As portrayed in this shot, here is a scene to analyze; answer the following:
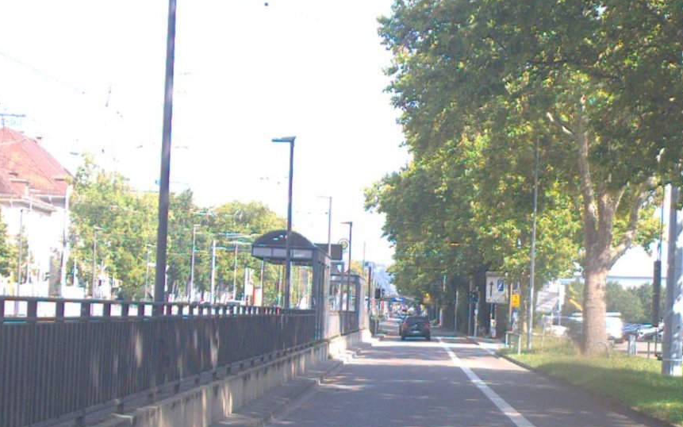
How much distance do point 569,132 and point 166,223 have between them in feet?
113

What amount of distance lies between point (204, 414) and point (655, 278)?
20.2m

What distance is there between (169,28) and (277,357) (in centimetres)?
1123

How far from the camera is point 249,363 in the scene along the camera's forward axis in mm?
20657

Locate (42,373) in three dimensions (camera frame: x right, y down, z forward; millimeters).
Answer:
(-2022, 1037, 8824)

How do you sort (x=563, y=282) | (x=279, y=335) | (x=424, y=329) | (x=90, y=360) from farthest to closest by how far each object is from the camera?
(x=424, y=329), (x=563, y=282), (x=279, y=335), (x=90, y=360)

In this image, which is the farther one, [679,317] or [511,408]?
[679,317]

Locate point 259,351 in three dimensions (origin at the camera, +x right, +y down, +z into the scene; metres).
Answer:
(-1.39, 2.25, 21.90)

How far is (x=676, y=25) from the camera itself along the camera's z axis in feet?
76.5

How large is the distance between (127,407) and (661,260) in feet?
77.2

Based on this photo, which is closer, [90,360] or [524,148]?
[90,360]

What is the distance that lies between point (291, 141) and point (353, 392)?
690cm

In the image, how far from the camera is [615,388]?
910 inches

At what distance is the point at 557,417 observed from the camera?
1894 centimetres

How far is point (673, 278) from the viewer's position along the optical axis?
1261 inches

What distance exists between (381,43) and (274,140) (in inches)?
837

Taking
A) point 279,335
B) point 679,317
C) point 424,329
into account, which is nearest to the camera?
point 279,335

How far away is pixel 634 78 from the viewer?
26.0 meters

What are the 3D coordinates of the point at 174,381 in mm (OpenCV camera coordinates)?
(-1785, 1718, 13804)

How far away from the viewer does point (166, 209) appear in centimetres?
1403

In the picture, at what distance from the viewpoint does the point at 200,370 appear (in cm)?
1546

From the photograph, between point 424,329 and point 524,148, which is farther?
point 424,329

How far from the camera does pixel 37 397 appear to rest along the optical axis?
28.3 feet
